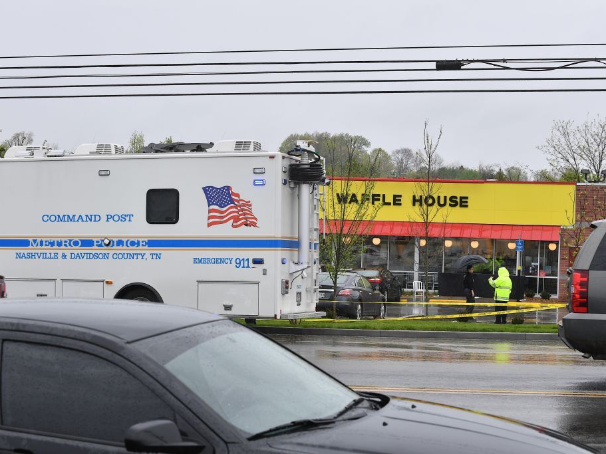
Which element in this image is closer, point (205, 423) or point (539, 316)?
point (205, 423)

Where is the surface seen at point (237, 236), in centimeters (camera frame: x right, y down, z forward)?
(-119, 17, 1414)

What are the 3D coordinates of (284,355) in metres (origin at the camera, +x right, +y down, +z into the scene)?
(-0.10, 0.72, 4.37)

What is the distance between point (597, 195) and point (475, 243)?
6652 mm

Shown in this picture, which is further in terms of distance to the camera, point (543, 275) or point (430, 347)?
point (543, 275)

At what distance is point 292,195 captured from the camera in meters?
14.6

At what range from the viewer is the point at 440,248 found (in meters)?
38.5

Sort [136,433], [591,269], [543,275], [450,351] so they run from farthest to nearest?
[543,275] → [450,351] → [591,269] → [136,433]

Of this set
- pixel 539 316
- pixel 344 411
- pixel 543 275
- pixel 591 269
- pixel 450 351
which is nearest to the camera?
pixel 344 411

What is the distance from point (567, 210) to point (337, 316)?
1952cm

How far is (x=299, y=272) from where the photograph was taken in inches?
573

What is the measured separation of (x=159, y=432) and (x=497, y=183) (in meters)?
36.0

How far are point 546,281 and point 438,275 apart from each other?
5506 millimetres

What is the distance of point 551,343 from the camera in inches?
653

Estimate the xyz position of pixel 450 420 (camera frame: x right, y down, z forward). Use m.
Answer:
(0.75, 0.98, 3.97)

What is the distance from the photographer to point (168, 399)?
3.31 metres

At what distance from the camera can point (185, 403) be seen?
3.30 m

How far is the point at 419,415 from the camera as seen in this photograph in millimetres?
4012

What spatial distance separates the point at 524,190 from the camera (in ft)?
122

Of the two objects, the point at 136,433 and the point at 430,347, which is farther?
the point at 430,347

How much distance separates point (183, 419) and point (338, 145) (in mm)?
29903

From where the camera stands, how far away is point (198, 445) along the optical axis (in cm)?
319

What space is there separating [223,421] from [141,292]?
11775 mm
